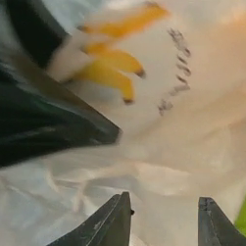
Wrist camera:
Distance of point (40, 47) from the lens? Give it in millimetres.
Answer:
244
Distance of point (126, 141) from the lens? Give it in millimetres.
Answer:
266
Distance of point (43, 41) from the lens? Give it in millimetres.
Answer:
242
Distance of point (141, 201) from the lens? Give it in millimetres.
Answer:
265
Distance of point (73, 100) from the lens? Give it in millimetres.
Answer:
225
Distance of point (187, 180) from the lens? Give it in millimetres.
Answer:
271
